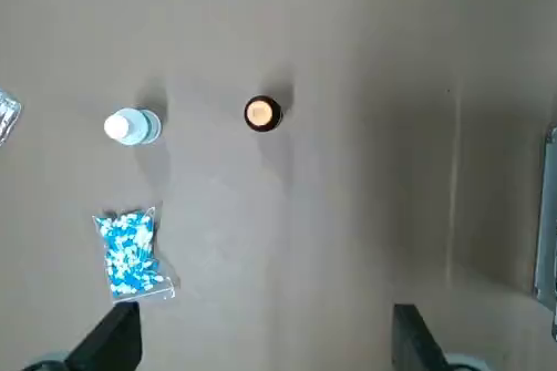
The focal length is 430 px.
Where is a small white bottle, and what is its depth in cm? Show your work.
Location: (133, 126)
Edges: (132, 109), (132, 145)
Span in pixels = 145 - 109 = 36 px
True span ≈ 4.5 cm
Distance from the camera = focal length · true span / span in pixels = 430 · 4.5 / 36 = 53.8 cm
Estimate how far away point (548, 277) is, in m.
0.580
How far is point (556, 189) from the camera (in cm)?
55.9
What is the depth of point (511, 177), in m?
0.598
